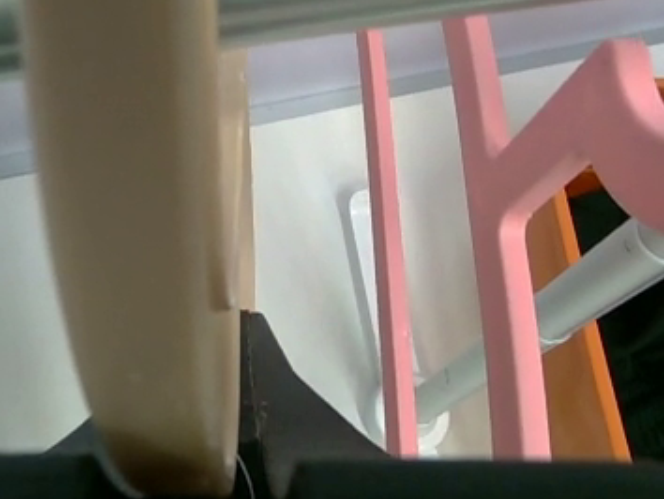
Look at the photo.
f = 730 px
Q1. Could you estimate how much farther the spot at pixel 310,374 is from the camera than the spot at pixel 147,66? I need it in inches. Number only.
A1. 20.2

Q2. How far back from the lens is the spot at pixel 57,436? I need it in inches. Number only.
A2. 19.8

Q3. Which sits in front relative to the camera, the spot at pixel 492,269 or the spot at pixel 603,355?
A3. spot at pixel 492,269

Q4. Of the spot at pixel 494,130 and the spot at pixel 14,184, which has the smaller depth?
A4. spot at pixel 494,130

